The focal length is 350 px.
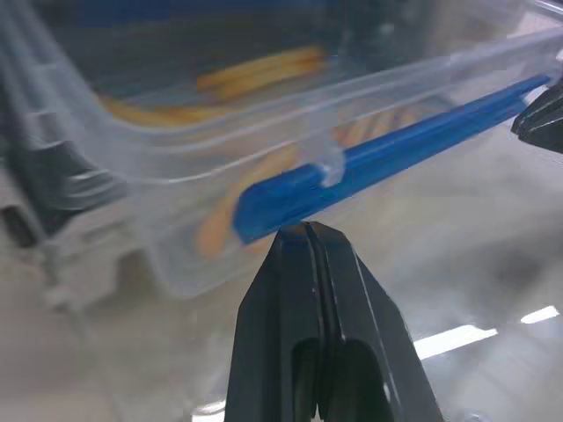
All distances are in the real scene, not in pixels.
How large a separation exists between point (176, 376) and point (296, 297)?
95mm

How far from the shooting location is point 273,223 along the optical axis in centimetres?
10.0

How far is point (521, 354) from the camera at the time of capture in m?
0.150

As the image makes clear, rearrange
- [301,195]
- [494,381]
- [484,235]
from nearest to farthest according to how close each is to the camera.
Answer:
[301,195] → [494,381] → [484,235]

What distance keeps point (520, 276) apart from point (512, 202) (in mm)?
57

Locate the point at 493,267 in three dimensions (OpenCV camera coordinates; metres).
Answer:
(0.113, 0.029, 0.182)

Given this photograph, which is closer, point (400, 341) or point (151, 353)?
point (400, 341)

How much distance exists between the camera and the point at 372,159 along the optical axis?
0.385 feet

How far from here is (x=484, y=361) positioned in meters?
0.147

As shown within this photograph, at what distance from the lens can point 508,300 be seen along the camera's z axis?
0.555 ft

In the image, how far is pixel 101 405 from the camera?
0.409ft

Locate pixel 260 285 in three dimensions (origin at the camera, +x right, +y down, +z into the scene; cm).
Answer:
(-0.4, 1.5, 7.0)

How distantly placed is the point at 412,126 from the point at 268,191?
0.069 m

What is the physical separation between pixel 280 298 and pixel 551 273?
0.185 m

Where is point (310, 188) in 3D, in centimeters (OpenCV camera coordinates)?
(0.8, -0.7, 10.3)

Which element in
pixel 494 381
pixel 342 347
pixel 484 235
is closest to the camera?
pixel 342 347

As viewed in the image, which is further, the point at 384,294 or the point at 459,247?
the point at 459,247

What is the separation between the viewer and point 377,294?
0.067 metres

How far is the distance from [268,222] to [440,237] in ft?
0.435

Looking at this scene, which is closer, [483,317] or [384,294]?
[384,294]

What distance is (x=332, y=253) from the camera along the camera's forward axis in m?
0.074

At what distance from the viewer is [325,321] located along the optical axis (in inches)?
2.39

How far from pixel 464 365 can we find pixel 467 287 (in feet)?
0.137
